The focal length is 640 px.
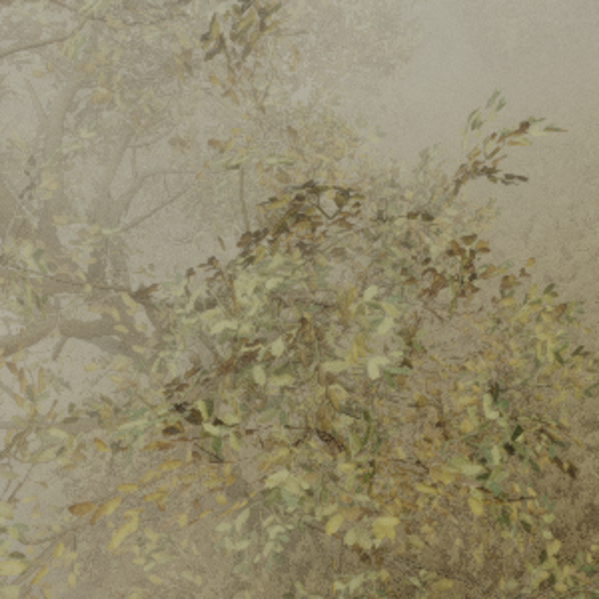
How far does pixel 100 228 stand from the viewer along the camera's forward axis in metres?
10.0

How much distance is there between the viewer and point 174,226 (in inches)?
805

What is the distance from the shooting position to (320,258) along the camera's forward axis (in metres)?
6.06

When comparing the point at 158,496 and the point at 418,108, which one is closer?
the point at 158,496

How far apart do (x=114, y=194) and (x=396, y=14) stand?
10.5 metres

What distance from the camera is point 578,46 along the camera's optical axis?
25.2 meters

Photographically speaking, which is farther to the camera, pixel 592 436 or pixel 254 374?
pixel 592 436

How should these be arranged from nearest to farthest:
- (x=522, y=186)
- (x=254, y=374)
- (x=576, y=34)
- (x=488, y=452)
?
(x=488, y=452) < (x=254, y=374) < (x=522, y=186) < (x=576, y=34)

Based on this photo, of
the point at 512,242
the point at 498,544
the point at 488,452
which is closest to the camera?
the point at 488,452

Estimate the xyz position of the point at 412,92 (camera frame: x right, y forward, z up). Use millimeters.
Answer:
(5549, 29670, 10167)

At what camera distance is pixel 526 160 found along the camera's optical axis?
20210mm

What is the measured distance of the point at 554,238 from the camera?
54.4 feet

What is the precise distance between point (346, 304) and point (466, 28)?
23.9 metres

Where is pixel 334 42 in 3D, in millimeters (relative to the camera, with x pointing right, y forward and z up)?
(982, 16885, 7142)

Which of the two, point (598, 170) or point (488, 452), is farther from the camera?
point (598, 170)

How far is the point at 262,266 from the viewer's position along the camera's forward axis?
671 cm

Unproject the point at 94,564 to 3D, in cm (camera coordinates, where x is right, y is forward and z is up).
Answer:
(-415, 1551, -542)

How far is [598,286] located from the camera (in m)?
15.0

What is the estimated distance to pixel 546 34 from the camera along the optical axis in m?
25.7

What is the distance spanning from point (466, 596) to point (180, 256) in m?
12.6

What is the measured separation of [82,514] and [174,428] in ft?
3.95

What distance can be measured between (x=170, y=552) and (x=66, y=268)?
29.8 ft

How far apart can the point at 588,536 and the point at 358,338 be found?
800 centimetres
